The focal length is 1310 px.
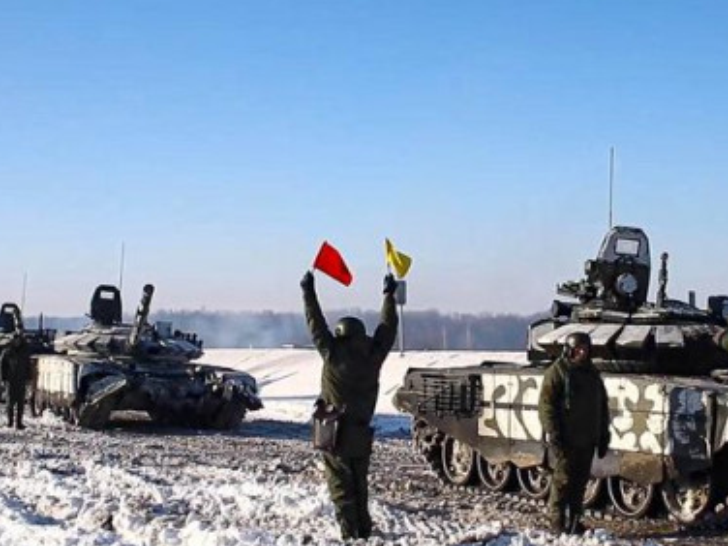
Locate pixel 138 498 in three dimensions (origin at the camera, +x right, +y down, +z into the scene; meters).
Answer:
(-2.07, 2.08, 12.13)

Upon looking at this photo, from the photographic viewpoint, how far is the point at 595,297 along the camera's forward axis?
14.5 metres

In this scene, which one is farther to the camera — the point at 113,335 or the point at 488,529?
the point at 113,335

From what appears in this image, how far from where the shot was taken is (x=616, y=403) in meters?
12.2

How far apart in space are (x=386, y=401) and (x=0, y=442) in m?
13.2

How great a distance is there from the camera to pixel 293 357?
55.1 metres

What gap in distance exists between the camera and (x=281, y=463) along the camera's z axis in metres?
16.5

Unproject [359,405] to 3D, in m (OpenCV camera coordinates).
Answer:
(-0.03, 0.94, 9.27)

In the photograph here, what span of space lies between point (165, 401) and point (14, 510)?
41.7 feet

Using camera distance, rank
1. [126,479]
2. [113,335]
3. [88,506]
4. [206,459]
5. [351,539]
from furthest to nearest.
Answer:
[113,335]
[206,459]
[126,479]
[88,506]
[351,539]

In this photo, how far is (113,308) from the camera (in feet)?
91.2

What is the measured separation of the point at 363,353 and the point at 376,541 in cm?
133

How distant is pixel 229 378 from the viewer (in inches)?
908

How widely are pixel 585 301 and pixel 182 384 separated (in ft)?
33.5

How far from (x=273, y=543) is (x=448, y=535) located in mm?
1661

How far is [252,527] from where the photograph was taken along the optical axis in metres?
9.87

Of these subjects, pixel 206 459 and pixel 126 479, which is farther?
pixel 206 459

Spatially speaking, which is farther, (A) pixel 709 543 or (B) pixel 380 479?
(B) pixel 380 479

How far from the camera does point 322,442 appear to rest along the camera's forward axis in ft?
29.8

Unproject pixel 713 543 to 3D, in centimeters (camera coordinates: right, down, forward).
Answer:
(278, 215, 1019)

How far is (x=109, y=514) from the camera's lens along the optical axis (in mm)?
10381

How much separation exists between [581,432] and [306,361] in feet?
140

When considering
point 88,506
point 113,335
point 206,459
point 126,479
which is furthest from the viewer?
point 113,335
